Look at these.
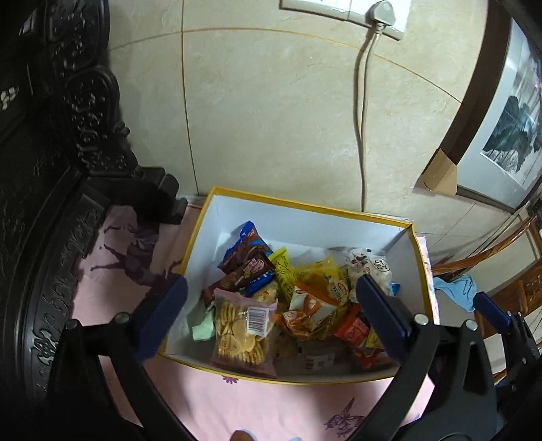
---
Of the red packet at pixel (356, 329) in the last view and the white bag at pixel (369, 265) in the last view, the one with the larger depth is the white bag.
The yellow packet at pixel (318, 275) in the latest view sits 26.1 cm from the camera.
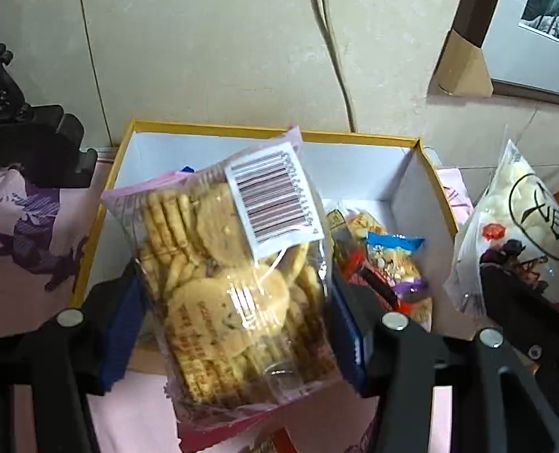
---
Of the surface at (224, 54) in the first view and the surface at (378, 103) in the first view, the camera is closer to the surface at (224, 54) in the first view.
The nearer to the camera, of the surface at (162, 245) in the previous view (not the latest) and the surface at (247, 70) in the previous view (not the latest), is the surface at (247, 70) in the previous view (not the latest).
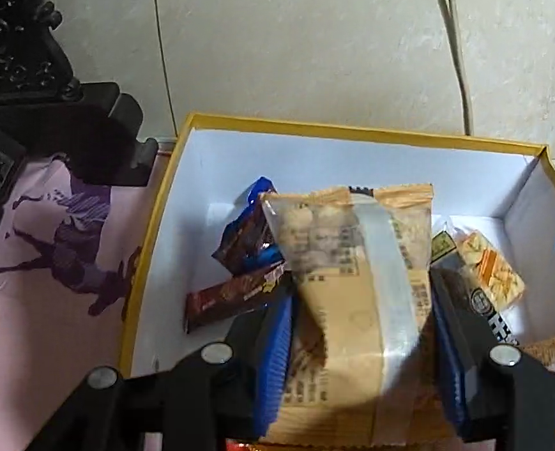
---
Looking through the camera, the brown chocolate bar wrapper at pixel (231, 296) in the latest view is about 31.4 cm away.
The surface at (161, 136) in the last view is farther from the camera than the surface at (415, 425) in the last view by 37.2 cm.
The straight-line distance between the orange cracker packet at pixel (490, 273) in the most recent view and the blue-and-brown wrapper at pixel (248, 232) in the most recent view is 21.9 cm.
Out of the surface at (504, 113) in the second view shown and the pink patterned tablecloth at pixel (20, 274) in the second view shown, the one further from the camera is the surface at (504, 113) in the second view shown.
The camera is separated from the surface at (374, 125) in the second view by 50.6 cm.
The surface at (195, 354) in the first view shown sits 23.0 cm from the camera.
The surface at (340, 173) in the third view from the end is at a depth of 37.7 cm.
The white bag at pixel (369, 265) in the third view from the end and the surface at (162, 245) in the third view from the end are 34.9 cm apart.
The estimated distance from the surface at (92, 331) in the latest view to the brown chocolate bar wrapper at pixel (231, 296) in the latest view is 13.9 cm.
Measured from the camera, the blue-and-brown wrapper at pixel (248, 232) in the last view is 33.0 cm away.
